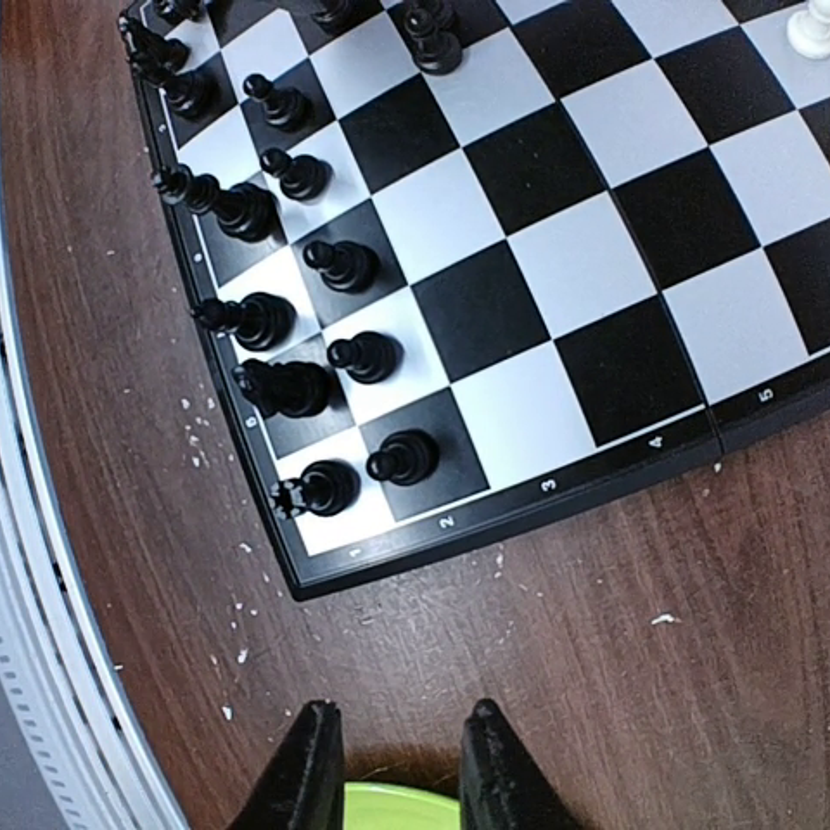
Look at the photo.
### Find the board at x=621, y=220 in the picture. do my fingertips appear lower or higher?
lower

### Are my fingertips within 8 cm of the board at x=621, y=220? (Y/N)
N

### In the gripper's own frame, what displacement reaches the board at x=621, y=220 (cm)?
6.1 cm to the right, 7.6 cm up and 9.2 cm forward

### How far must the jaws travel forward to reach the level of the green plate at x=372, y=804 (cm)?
~5.2 cm

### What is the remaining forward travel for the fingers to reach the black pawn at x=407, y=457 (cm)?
~8.3 cm

